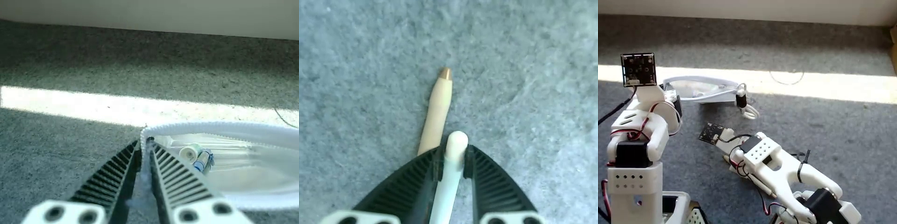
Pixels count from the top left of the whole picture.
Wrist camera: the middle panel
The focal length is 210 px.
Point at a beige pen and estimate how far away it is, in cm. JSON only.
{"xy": [438, 108], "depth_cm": 10.8}
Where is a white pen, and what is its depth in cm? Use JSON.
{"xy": [454, 143], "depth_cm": 11.5}
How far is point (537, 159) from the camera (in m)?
0.13
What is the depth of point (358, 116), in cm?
11.5
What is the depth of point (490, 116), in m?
0.12
